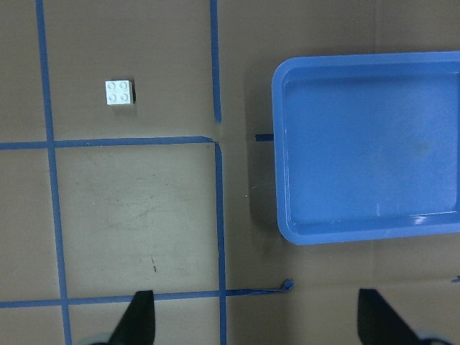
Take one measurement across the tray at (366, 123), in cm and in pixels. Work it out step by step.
Real size ≈ 26.5 cm
Edge pixels: (365, 54), (372, 238)
Apparent size = √((372 - 365)² + (238 - 54)²) = 184 px
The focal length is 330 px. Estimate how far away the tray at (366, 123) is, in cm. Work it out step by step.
Distance = focal length × real size / apparent size = 330 × 26.5 / 184 = 47.5 cm
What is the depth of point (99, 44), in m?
0.47
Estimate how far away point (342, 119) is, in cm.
50.2
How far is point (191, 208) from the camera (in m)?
0.51
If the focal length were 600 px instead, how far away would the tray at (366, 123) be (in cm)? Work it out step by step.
Distance = focal length × real size / apparent size = 600 × 26.5 / 184 = 86.4 cm
